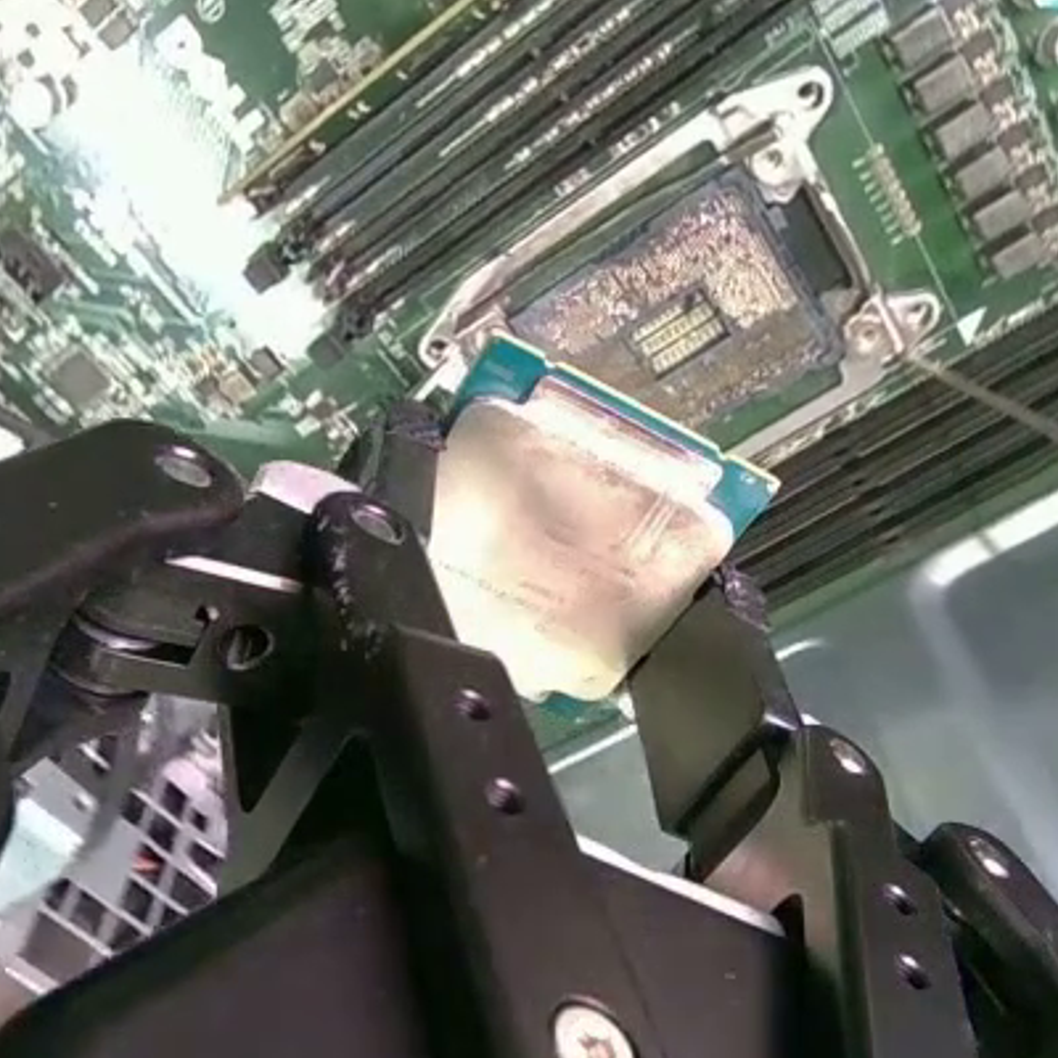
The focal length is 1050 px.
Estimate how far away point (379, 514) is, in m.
0.116
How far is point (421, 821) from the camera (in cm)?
7.4
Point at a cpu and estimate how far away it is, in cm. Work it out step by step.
Location: (583, 543)
Endpoints: (438, 470), (684, 604)
Size in pixels = √((684 - 438)² + (604 - 470)²) = 280 px
Real size ≈ 4.0 cm
Depth = focal length · real size / size in pixels = 1050 · 4.0 / 280 = 15.0 cm
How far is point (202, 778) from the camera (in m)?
0.346
